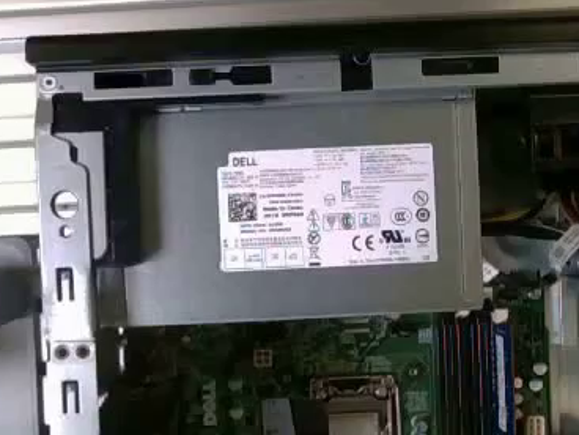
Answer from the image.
The camera is separated from the green motherboard near 211,390 by 0.362 meters.
The camera is separated from the processor socket near 354,421 by 0.366 meters.
The camera is separated from pixel 285,330 by 0.366 meters.
The camera is separated from pixel 501,270 by 0.385 meters.
The camera is separated from pixel 570,369 by 0.395 meters.
